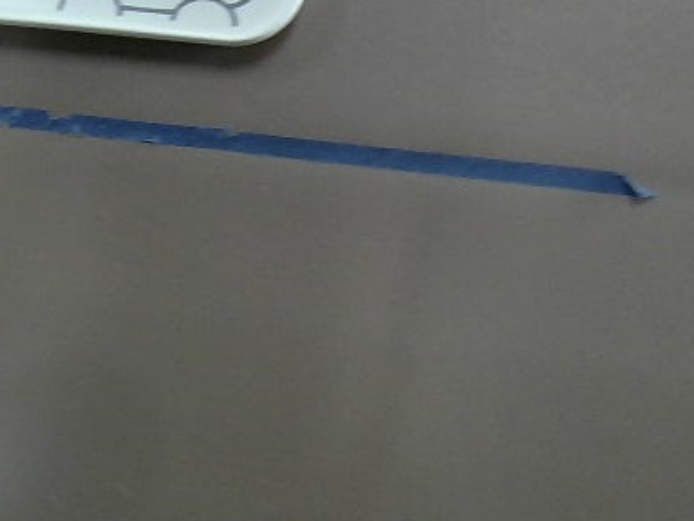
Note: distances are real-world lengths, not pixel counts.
The distance of the spot at pixel 463,0 from the spot at pixel 581,129 is about 7.8 centimetres.
Seen from the camera, the spot at pixel 581,129 lies at a depth of 37.7 centimetres.
The Euclidean distance from the spot at pixel 35,232 to the spot at pixel 461,460 measures 21.8 centimetres.
The photo places the spot at pixel 35,232 at a depth of 37.8 centimetres.
The distance from the camera to the spot at pixel 579,20 is 38.1 centimetres.
From the spot at pixel 178,295 to the spot at pixel 579,20 it is 21.7 centimetres.
